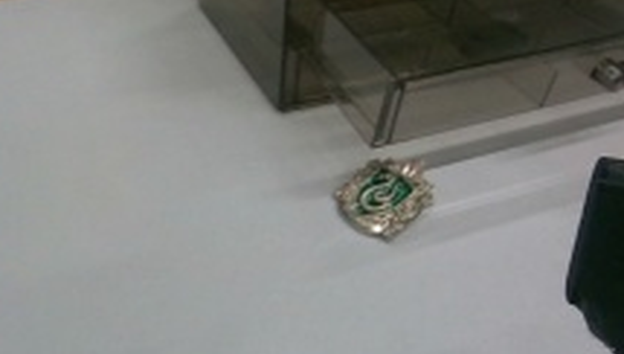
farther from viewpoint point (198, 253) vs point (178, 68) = point (178, 68)
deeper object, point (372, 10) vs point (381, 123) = point (372, 10)
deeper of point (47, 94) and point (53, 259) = point (47, 94)
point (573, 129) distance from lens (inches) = 13
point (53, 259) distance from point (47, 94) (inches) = 5
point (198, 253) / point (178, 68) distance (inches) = 5
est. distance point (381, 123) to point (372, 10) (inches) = 3
